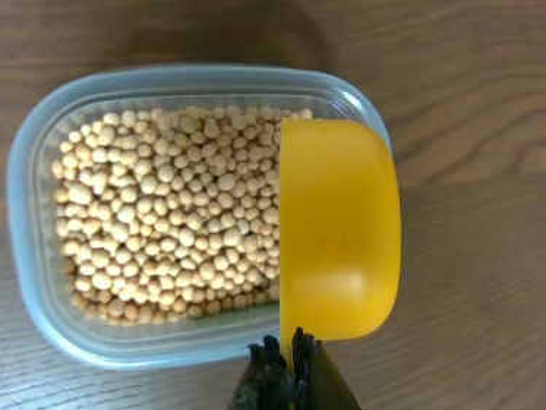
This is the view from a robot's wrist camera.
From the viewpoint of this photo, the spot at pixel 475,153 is 32.9 centimeters away.
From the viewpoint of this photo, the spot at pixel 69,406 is 24.3 centimeters away.
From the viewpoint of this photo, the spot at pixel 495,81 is 33.6 centimeters away.
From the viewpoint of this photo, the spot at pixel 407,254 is 31.0 centimeters away.
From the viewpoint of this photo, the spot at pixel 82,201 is 19.7 centimeters away.
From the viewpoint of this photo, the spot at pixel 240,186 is 22.0 centimeters away.
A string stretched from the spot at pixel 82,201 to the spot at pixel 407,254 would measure 20.5 centimeters.
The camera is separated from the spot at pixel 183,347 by 19.1 centimeters.
